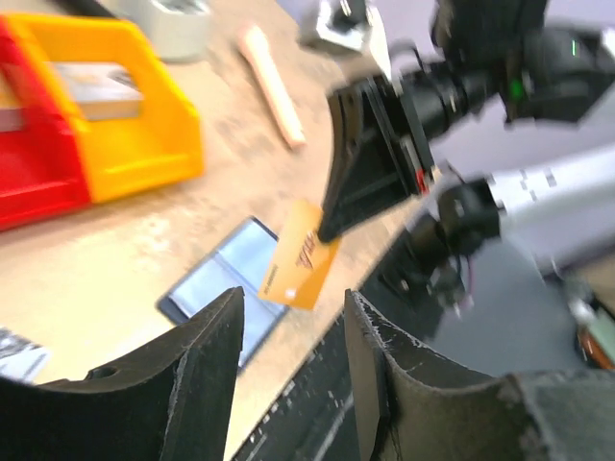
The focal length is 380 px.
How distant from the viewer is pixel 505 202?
45.3 centimetres

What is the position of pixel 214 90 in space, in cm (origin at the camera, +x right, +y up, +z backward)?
(-14.2, 20.5, -53.5)

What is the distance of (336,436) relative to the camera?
1.209 feet

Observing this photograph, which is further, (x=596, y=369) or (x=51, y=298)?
(x=596, y=369)

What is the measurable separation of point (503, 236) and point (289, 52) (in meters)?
0.497

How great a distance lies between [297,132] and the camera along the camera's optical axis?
54.3cm

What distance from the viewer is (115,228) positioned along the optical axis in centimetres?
36.4

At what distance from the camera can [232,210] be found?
1.466 ft

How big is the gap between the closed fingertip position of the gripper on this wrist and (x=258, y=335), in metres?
0.244

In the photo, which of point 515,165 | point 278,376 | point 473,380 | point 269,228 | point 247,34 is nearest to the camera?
point 473,380

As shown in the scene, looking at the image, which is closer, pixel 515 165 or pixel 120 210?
pixel 120 210

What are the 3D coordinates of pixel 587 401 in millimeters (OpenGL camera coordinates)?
(24, -14, -32)

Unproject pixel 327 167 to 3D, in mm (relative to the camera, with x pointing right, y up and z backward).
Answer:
(21, 102, -580)

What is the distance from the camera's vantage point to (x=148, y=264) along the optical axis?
363 millimetres

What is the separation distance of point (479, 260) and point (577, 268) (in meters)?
0.233

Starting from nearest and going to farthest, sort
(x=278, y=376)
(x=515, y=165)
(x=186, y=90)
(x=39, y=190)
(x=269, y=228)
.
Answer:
(x=39, y=190), (x=278, y=376), (x=269, y=228), (x=186, y=90), (x=515, y=165)

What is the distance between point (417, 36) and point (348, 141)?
1.694ft

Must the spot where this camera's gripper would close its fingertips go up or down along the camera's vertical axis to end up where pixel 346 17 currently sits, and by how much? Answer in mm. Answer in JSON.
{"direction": "up", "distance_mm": 174}

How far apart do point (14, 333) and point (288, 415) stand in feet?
0.784

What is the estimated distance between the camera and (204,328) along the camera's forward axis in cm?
9.8

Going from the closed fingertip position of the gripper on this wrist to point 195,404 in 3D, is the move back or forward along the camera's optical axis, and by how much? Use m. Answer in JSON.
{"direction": "back", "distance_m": 0.067}

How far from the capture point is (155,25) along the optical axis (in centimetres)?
47.1

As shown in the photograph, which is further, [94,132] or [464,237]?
[464,237]

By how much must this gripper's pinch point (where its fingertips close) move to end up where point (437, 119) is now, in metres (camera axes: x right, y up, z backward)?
(0.107, 0.115, -0.148)

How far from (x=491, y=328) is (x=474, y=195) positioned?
0.237 meters

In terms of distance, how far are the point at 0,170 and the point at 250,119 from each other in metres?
0.303

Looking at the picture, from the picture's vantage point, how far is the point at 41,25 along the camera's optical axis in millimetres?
348
